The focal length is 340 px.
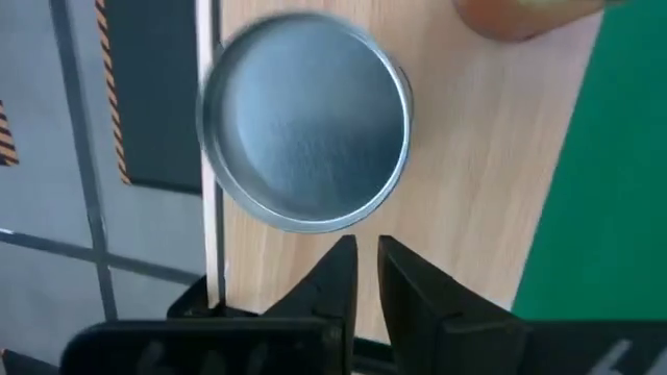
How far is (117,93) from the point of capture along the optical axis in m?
1.176

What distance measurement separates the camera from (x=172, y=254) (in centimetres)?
136.0

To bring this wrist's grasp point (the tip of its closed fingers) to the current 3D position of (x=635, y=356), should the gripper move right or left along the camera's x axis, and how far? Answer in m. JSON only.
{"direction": "right", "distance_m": 0.022}

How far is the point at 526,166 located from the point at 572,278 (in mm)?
106

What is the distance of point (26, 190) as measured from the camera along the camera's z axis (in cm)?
143.8

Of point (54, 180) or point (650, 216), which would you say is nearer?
point (650, 216)

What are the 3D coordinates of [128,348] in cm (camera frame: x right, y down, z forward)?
(-2.2, 1.7, 3.6)

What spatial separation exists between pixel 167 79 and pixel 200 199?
42.4cm

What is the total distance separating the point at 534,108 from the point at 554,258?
11.3 centimetres

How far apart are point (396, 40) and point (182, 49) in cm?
109.0

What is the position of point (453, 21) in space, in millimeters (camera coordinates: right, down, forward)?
(58, -84, 166)

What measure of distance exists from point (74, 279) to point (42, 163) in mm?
551

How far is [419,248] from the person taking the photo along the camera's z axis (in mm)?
196

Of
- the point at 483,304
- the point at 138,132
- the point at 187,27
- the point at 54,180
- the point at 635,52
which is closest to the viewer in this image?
the point at 483,304

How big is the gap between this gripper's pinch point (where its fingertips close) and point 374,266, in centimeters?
10.2

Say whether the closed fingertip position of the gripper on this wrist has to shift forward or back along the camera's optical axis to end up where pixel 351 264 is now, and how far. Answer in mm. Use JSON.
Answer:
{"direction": "back", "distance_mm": 27}

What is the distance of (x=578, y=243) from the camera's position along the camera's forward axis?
0.215 metres

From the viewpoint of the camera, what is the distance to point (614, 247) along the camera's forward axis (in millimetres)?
212

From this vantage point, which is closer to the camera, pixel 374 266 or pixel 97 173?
pixel 374 266

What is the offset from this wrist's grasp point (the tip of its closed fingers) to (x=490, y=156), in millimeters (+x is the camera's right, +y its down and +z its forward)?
(70, -37, 65)

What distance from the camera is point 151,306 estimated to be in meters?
1.482

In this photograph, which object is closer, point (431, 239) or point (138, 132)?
point (431, 239)

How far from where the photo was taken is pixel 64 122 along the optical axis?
1.283 m

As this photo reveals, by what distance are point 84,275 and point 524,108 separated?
1.880 m

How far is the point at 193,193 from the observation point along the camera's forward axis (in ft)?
4.050

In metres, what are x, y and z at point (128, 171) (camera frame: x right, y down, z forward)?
(-0.789, -0.074, 1.274)

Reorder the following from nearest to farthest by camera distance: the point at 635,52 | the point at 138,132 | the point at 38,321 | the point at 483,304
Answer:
the point at 483,304 → the point at 635,52 → the point at 138,132 → the point at 38,321
